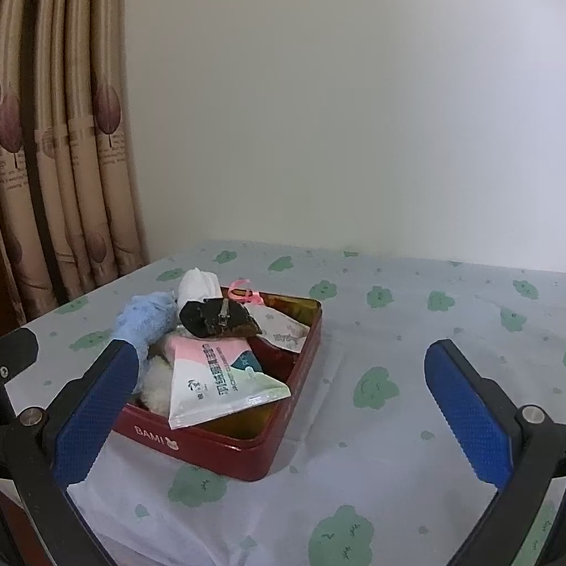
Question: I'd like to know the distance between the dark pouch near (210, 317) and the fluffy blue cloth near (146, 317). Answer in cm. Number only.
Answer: 6.1

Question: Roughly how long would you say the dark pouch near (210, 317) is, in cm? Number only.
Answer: 6.5

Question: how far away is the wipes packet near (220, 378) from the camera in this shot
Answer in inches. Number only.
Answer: 9.6

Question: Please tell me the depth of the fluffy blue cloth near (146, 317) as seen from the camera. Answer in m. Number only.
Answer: 0.288

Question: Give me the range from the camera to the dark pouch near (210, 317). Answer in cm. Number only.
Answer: 29.1

